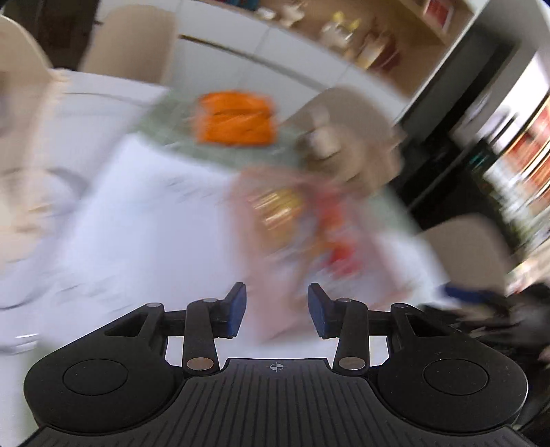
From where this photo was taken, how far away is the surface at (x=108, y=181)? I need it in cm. The depth is 24.4 centimetres.
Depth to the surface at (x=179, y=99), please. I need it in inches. Depth: 17.4 inches.
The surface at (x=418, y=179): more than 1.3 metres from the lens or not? Yes
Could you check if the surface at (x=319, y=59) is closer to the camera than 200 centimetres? Yes
